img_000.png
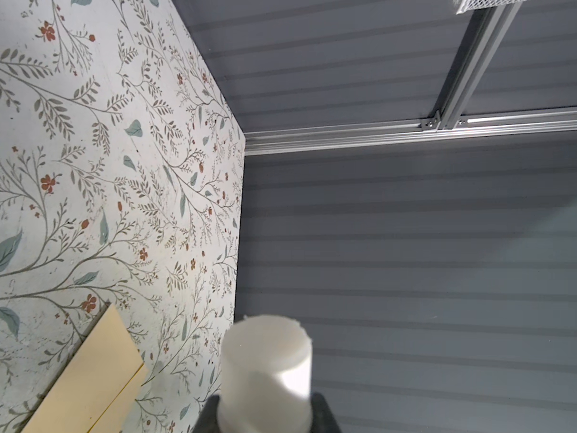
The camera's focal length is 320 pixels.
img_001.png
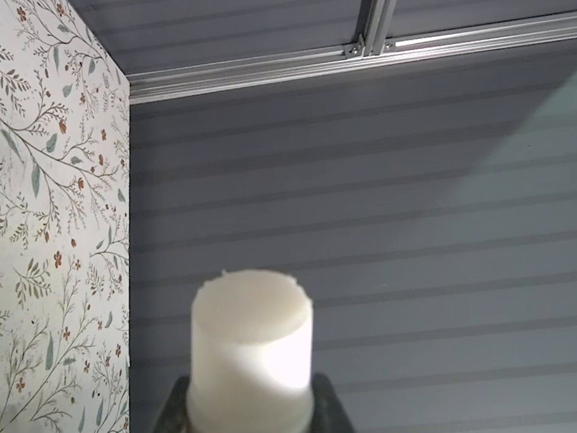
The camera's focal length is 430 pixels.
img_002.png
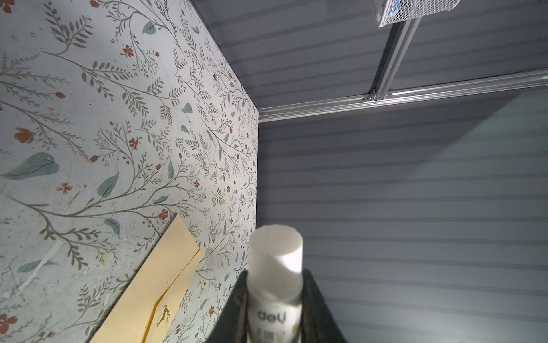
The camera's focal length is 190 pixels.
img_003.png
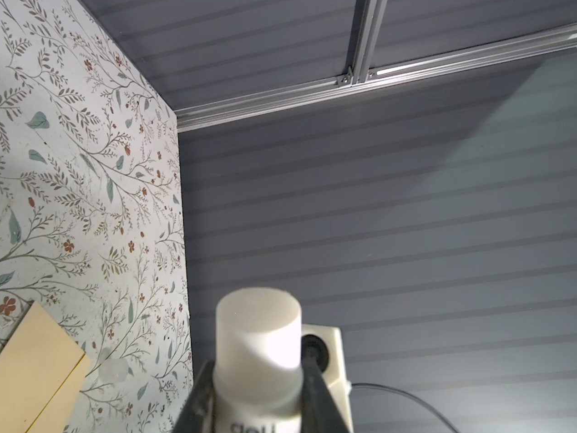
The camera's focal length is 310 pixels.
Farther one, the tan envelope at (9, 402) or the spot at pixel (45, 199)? The spot at pixel (45, 199)
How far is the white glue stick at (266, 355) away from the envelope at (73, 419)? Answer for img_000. 282 mm
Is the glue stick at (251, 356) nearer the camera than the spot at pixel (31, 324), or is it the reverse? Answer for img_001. The glue stick at (251, 356)
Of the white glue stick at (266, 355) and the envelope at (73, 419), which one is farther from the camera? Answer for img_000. The envelope
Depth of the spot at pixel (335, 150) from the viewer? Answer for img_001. 753 mm
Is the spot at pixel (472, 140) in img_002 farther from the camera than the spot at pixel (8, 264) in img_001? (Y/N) Y
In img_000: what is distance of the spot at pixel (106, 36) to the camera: 313 mm
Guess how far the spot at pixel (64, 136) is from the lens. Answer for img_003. 344 mm
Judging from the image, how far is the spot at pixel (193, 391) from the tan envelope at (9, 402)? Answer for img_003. 287 mm
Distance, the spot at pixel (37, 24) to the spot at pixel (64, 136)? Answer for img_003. 122 mm
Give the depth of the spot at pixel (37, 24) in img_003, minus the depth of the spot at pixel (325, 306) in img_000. -359 mm
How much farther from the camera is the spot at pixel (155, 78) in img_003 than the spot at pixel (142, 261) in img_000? 268 mm
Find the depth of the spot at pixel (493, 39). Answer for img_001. 764 mm
